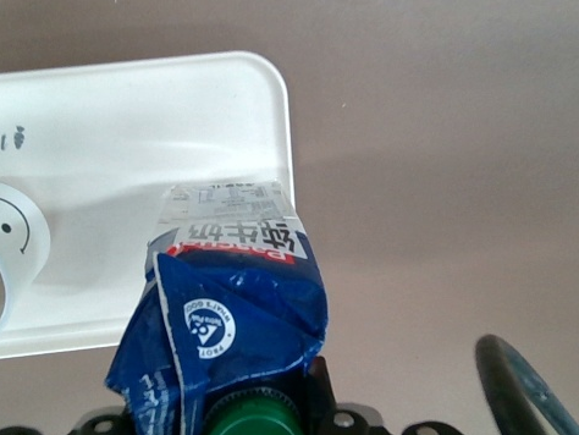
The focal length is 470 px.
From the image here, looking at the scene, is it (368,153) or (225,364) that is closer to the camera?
(225,364)

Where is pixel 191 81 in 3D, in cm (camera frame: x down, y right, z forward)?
(-9.6, -6.9, 32.7)

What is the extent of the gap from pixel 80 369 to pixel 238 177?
22.1 cm

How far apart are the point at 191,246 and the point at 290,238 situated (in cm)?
4.5

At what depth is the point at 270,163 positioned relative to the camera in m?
0.355

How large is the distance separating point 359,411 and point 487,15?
0.321 metres

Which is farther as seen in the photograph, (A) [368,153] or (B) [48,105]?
(A) [368,153]

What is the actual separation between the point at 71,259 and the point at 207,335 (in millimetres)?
279

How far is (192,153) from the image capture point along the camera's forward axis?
0.345 m

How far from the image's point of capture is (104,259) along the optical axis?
1.204ft

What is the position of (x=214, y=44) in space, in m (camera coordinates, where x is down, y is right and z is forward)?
(-0.121, -0.053, 0.326)

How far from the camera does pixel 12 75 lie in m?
0.312

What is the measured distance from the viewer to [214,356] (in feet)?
0.411

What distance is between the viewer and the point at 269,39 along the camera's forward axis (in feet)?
1.081

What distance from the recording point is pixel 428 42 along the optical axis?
0.345m

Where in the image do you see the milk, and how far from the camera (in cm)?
(230, 303), 13.4 cm

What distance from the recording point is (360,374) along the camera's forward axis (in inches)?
17.44

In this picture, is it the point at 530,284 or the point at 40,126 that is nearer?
the point at 40,126
